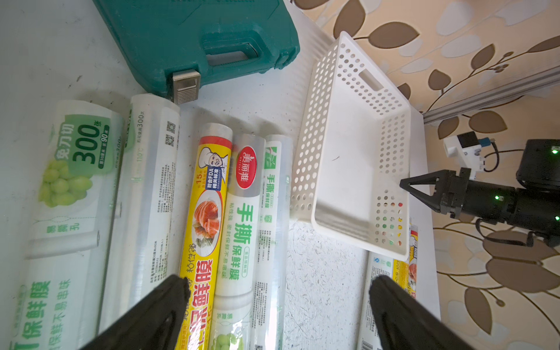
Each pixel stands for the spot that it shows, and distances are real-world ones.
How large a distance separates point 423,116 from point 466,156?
1.747 feet

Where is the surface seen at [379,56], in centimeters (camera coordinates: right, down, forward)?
(28.1, -30.8, 54.6)

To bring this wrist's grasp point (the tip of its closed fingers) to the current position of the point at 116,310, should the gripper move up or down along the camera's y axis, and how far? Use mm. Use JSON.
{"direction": "down", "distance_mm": 58}

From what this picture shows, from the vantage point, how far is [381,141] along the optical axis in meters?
0.51

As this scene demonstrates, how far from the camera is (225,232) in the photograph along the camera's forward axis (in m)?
0.23

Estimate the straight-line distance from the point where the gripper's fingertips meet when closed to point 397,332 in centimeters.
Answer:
5.1

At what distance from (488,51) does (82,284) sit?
882 mm

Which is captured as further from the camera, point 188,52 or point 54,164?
point 188,52

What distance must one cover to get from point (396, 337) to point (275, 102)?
1.080ft

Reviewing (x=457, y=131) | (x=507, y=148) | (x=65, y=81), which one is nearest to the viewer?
(x=65, y=81)

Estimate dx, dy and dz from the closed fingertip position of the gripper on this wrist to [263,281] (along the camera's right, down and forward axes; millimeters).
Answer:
(-20, 79, 155)

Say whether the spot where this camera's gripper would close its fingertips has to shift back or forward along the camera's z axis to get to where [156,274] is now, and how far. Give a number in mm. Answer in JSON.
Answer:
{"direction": "forward", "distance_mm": 89}

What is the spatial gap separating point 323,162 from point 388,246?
21.8 cm

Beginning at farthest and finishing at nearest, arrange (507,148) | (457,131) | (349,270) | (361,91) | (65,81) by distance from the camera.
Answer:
1. (457,131)
2. (507,148)
3. (361,91)
4. (349,270)
5. (65,81)

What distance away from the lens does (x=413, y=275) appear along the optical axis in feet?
1.53

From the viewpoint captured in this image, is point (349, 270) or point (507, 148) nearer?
point (349, 270)

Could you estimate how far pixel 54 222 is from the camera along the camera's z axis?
15.5 cm

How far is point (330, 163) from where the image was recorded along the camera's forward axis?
404 mm

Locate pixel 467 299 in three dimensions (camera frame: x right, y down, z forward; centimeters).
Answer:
(58.9, 36.7, 60.8)

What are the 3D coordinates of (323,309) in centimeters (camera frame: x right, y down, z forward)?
(7.7, 22.4, 34.5)

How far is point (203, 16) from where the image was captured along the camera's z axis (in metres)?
0.23

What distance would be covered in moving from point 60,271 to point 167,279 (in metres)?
0.15

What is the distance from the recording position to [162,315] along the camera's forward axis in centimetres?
7.9

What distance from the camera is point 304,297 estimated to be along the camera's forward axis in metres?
0.33

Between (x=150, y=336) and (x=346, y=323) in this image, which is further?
(x=346, y=323)

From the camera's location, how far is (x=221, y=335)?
212mm

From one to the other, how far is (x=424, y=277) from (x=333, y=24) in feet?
2.29
